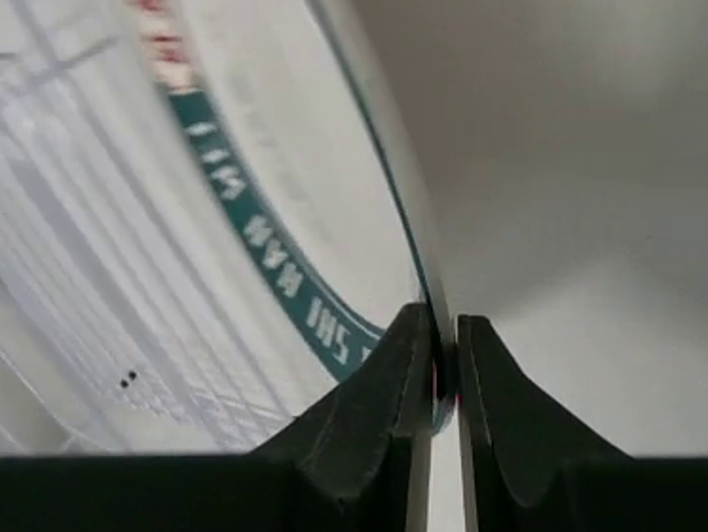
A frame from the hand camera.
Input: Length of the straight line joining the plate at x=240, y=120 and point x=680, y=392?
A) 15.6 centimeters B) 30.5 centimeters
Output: A
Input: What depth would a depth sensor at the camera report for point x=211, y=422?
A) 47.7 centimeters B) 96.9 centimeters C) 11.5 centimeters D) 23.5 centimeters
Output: A
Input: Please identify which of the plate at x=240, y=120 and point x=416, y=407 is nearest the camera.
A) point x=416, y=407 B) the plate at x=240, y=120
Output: A
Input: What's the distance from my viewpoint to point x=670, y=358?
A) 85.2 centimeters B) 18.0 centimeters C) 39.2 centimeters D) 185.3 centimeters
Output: B
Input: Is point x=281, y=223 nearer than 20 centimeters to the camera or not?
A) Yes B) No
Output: B
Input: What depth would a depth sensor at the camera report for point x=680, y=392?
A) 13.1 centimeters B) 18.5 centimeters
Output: B
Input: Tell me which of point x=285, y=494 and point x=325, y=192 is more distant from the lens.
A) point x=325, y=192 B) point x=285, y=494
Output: A
